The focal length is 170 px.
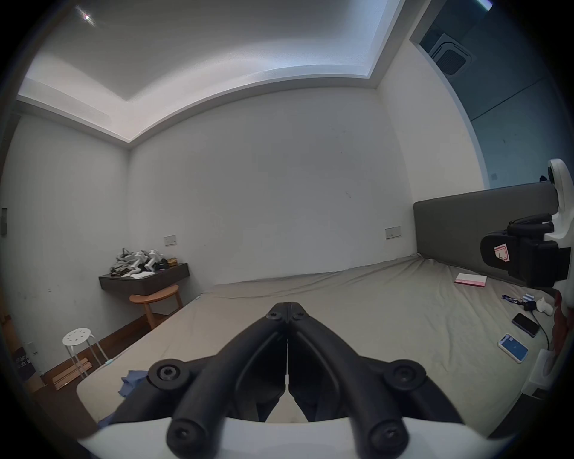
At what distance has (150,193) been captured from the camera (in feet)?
4.967

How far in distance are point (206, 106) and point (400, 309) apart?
7.682ft

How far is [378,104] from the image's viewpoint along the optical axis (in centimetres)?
133.5

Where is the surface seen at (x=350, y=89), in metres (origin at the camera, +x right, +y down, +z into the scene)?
(0.691, -1.529, 1.348)

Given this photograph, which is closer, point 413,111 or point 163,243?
point 413,111

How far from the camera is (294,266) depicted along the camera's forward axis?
4.758 ft

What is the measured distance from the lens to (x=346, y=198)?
1.401 m

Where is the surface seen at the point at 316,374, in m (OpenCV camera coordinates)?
(0.014, 0.071, 0.063)

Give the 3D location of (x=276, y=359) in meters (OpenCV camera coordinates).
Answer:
(-0.006, 0.074, 0.078)

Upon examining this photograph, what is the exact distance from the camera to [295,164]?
1417 mm

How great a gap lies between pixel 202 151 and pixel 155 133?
2.931 feet

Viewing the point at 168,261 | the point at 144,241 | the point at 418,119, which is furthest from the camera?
the point at 144,241

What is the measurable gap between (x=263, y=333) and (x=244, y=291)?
1.293 meters

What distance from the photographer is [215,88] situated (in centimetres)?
134.2

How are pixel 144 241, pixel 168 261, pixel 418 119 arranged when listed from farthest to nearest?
pixel 144 241 → pixel 168 261 → pixel 418 119

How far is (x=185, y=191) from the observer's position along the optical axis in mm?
1485

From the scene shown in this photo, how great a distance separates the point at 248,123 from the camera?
142.5 centimetres

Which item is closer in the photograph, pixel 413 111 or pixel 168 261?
pixel 413 111

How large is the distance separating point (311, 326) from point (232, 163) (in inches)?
63.37

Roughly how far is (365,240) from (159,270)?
1847 mm

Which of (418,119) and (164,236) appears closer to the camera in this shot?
(418,119)

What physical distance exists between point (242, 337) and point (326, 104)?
1896mm

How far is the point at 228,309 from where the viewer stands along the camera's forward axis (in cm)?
96.0
